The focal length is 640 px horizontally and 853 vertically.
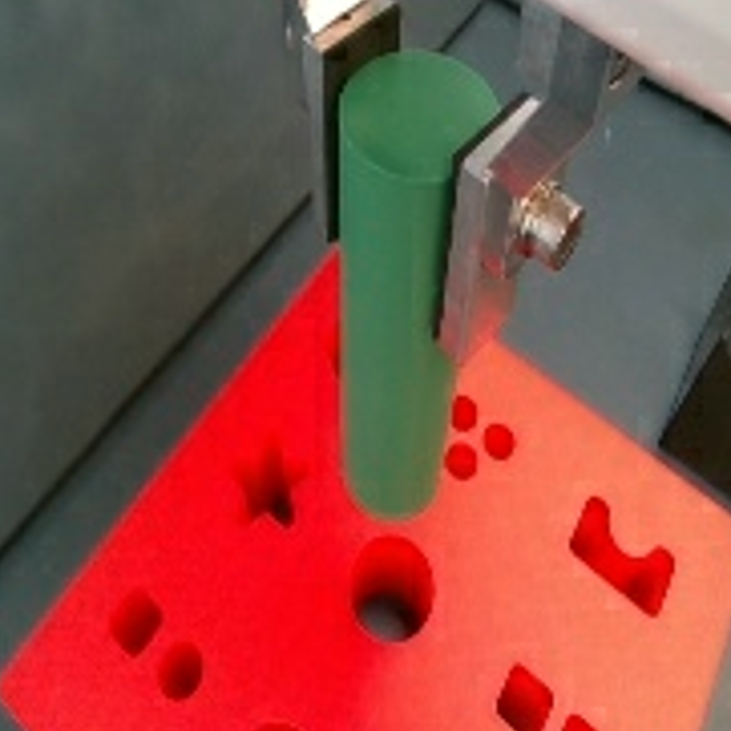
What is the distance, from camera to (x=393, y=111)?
126 mm

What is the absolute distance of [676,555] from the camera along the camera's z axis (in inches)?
10.69

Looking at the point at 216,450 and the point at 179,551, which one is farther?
the point at 216,450

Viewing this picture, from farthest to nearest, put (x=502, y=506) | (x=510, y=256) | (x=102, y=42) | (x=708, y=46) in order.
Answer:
(x=102, y=42), (x=502, y=506), (x=510, y=256), (x=708, y=46)

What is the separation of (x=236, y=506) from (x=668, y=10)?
240 millimetres

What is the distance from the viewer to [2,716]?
28.2cm

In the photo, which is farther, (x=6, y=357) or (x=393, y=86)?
(x=6, y=357)

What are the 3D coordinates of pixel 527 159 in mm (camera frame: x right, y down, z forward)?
(28, -26, 109)

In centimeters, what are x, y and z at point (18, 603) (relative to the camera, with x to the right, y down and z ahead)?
(-17.0, 8.8, 30.6)

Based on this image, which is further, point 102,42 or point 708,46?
point 102,42

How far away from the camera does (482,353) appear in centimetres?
31.7

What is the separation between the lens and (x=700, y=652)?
25.3 cm

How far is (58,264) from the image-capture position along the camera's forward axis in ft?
1.072

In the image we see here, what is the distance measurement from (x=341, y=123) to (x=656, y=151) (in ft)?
1.363

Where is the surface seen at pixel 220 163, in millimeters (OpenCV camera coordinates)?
(-88, -91, 385)

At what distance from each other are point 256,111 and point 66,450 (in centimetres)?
19.1

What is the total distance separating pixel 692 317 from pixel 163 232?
326mm

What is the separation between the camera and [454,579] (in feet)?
0.867

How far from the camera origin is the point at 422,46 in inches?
19.04

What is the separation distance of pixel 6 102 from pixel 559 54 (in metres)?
0.301

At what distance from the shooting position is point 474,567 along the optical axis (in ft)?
0.876

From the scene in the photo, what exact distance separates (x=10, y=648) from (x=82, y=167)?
184mm

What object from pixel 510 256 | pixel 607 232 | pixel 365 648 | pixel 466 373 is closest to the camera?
pixel 510 256
